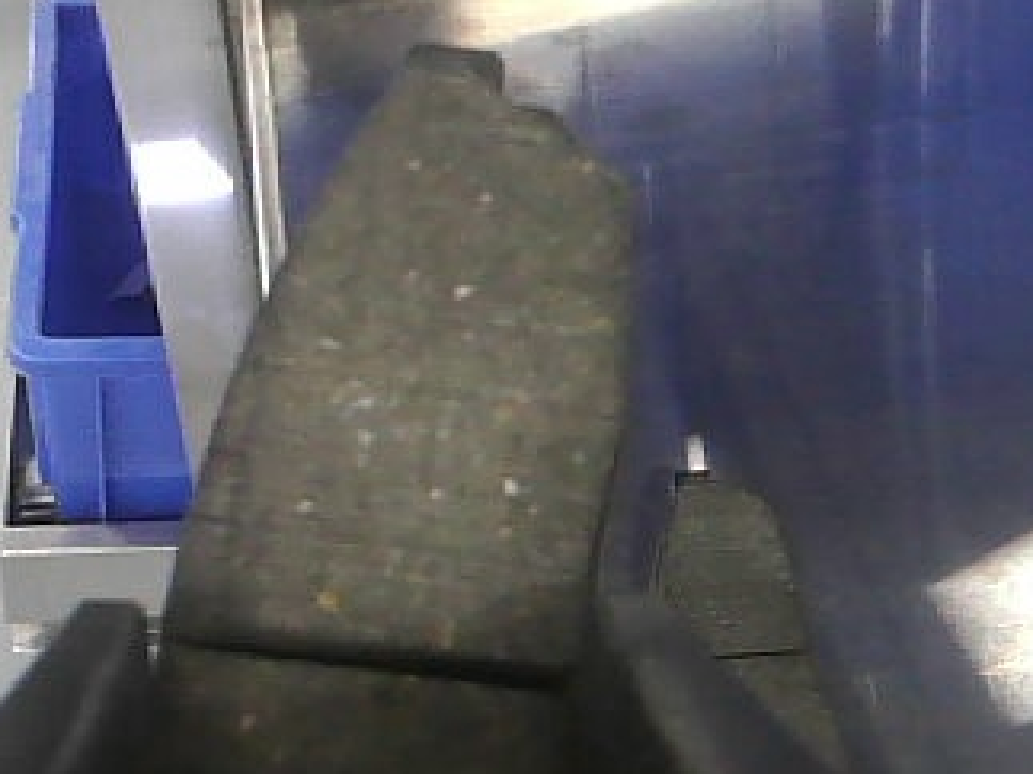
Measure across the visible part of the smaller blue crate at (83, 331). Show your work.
Physical size ~ 29.2 cm
Edges: (32, 76), (121, 518)
Size in pixels = sqrt((121 - 32)**2 + (518 - 76)**2) = 451 px
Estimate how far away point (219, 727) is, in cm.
10.9
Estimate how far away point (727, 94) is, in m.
0.521
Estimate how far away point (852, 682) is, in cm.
36.1
